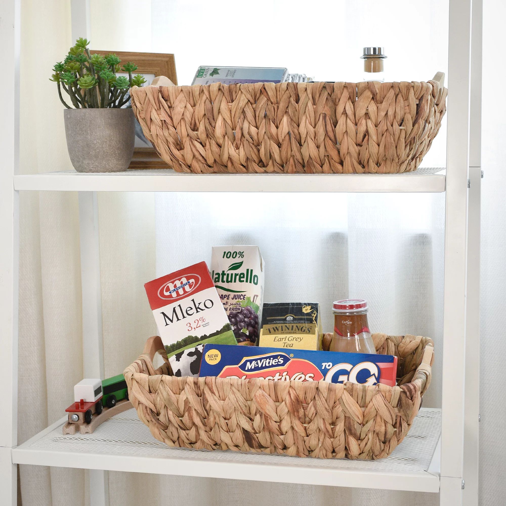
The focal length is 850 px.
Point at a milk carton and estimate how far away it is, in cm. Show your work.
Location: (187, 316)
Endpoints: (181, 268), (196, 375)
Size in pixels = sqrt((196 - 181)^2 + (375 - 268)^2) = 108 px
True size: about 14.1 cm
Distance = focal length * true size / size in pixels = 850 * 14.1 / 108 = 111.0 cm
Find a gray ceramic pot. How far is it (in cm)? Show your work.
Location: (99, 138)
Endpoints: (65, 131), (133, 145)
Size in pixels = sqrt((133 - 65)^2 + (145 - 131)^2) = 69 px
True size: about 8.8 cm
Distance = focal length * true size / size in pixels = 850 * 8.8 / 69 = 108.4 cm
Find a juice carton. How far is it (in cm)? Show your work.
Location: (240, 288)
Endpoints: (233, 246), (249, 345)
Size in pixels = sqrt((249 - 233)^2 + (345 - 246)^2) = 100 px
True size: about 13.9 cm
Distance = focal length * true size / size in pixels = 850 * 13.9 / 100 = 118.2 cm
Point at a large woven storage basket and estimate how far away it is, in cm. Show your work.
Location: (292, 126)
Endpoints: (142, 126), (438, 123)
Size in pixels = sqrt((438 - 142)^2 + (126 - 123)^2) = 296 px
True size: about 34.8 cm
Distance = focal length * true size / size in pixels = 850 * 34.8 / 296 = 99.9 cm
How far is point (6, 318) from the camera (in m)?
1.060
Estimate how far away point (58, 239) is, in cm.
137.0
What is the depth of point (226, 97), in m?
1.005
